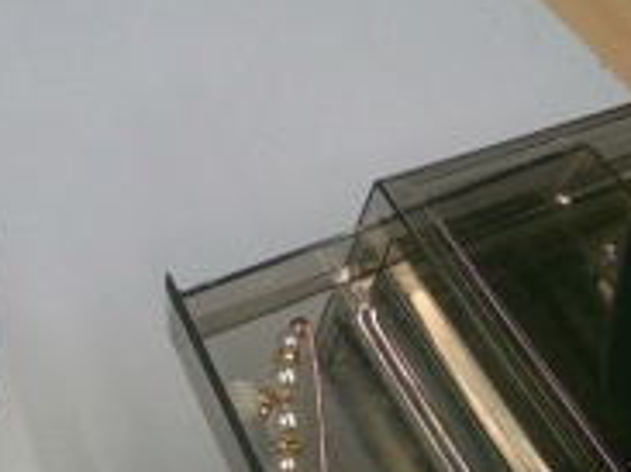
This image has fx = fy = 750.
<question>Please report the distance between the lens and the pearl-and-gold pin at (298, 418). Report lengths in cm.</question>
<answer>22.5 cm</answer>
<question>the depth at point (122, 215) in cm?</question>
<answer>30.8 cm</answer>
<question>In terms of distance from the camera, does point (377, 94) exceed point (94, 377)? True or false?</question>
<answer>true</answer>
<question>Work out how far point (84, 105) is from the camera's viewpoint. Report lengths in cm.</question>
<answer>33.9 cm</answer>
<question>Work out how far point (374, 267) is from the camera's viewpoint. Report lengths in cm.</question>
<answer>21.4 cm</answer>
